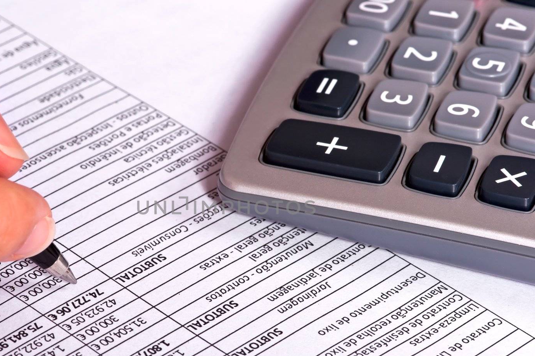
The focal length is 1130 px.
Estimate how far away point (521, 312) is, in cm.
21.1
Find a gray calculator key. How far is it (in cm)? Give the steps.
Location: (422, 59)
Edge pixels: (390, 67), (452, 52)
Size in pixels = √((452 - 390)² + (67 - 52)²) = 64 px
Physical size ≈ 1.4 cm
Depth = focal length × physical size / size in pixels = 1130 × 1.4 / 64 = 24.7 cm
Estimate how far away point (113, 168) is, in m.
0.244
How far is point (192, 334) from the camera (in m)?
0.209
